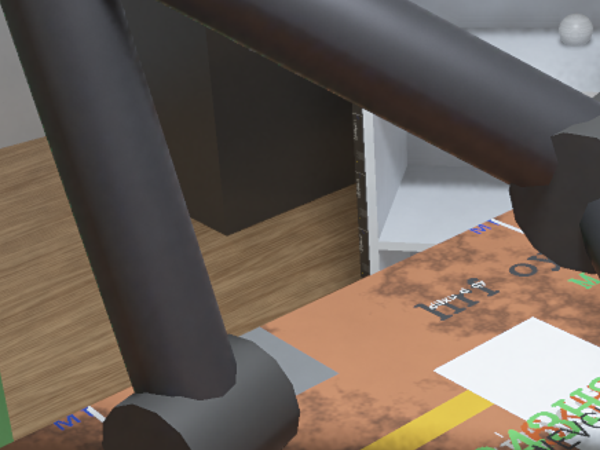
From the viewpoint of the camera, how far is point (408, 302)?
37.60 inches

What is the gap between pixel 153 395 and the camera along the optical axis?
622mm

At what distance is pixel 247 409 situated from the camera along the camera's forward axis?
63.3 centimetres

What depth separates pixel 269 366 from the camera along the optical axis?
65.3 centimetres

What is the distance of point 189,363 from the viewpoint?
0.616 metres

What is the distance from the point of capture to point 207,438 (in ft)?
2.005

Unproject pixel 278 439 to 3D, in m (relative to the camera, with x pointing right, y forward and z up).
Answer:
(-0.011, 0.654, -0.111)

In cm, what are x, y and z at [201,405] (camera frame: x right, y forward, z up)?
(-4.9, 62.0, -8.9)

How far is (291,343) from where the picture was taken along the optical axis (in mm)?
912

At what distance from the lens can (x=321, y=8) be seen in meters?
0.567

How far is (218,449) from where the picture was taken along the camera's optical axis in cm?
61.3
